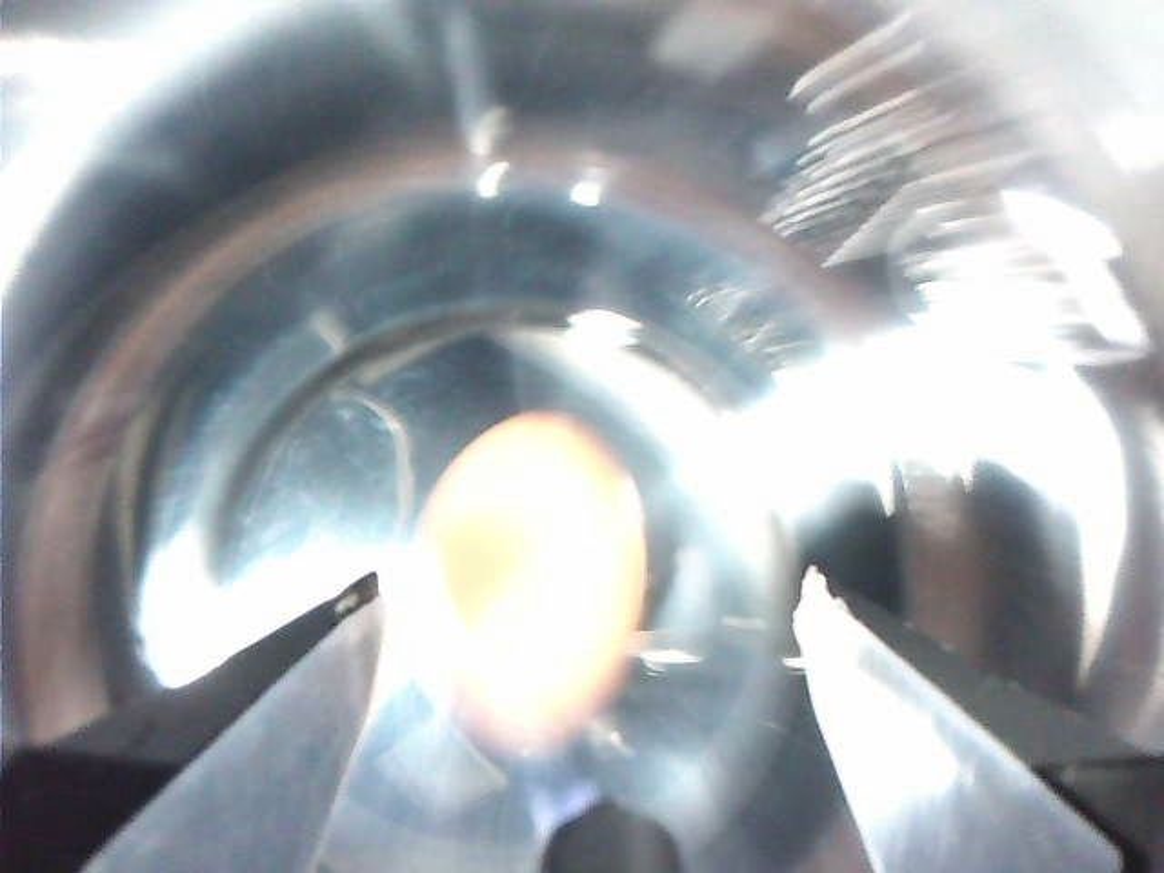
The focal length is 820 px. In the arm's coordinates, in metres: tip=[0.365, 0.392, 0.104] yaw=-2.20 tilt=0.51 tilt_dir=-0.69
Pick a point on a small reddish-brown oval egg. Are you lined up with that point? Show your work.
Small reddish-brown oval egg: at (531, 573)
Spot straight below the gripper: (583, 576)
Error right in the image ≈ -0.013 m
Error up in the image ≈ 0.001 m
Image right, in the arm's axes = (cos(yaw), sin(yaw)) = (cos(-2.20), sin(-2.20)) = (-0.589, -0.808)
Image up, in the arm's axes = (-sin(yaw), cos(yaw)) = (0.808, -0.589)
Move = error right · image right + error up · image up = -0.013 · (-0.589, -0.808) + 0.001 · (0.808, -0.589) = (0.008, 0.010) m
Goal = tip + move = (0.365, 0.392) + (0.008, 0.010) = (0.373, 0.402) m
Distance to move = √(0.008² + 0.010²) = 0.013 m
Lined up (within 0.02 m)? 0.013 < 0.02, so yes
